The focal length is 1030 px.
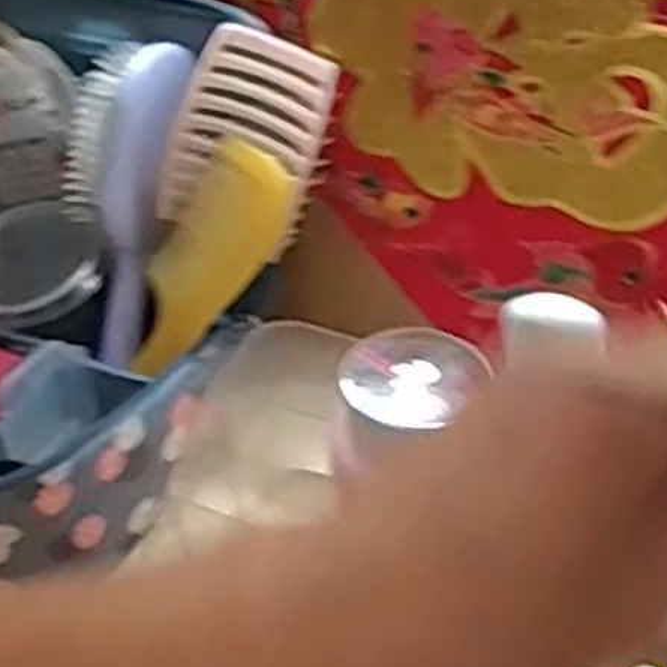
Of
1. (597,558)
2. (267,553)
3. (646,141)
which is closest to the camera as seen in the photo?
(597,558)

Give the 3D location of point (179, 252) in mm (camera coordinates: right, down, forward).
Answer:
(-82, -43, 552)

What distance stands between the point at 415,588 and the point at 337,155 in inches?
15.84

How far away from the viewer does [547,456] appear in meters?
0.18

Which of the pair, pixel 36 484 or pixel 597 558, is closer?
pixel 597 558

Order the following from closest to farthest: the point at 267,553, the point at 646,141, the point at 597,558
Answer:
1. the point at 597,558
2. the point at 267,553
3. the point at 646,141

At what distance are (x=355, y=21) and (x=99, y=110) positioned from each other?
0.474 ft

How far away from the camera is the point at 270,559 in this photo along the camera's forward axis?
0.21 m

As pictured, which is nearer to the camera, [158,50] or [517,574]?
[517,574]

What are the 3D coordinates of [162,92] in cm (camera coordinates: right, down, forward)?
(-8.9, -12.6, 53.9)

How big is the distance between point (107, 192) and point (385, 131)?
0.490 feet

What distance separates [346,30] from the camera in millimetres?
497

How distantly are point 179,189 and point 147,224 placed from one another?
0.095 ft

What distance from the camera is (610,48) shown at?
448 mm

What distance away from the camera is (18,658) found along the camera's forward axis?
227mm

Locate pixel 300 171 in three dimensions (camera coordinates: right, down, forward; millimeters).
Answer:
(-16, -81, 516)

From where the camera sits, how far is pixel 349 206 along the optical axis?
1.904 ft

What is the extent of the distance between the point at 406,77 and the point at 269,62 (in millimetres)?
69

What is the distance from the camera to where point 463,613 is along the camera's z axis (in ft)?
0.61

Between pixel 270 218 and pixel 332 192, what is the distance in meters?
0.07

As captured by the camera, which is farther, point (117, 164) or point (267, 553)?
point (117, 164)

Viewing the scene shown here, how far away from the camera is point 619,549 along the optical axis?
18.3 cm

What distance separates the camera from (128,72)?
52.5 centimetres
